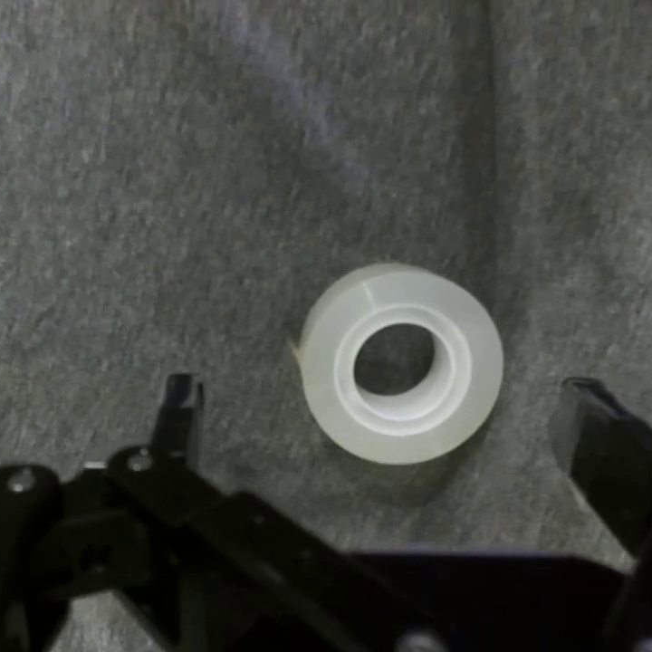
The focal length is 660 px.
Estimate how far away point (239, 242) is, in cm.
19.1
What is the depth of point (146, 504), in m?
0.10
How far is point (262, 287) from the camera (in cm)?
19.3
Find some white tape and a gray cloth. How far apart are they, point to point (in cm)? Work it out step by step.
White tape: pixel (400, 428), depth ≈ 18.8 cm
Gray cloth: pixel (46, 193), depth ≈ 18.9 cm
Gap across the image ≈ 12.1 cm
Depth gap = 18.9 - 18.8 = 0.1 cm
Distance = √(gap across the image² + depth gap²) = √(12.1² + 0.1²) = 12.1 cm
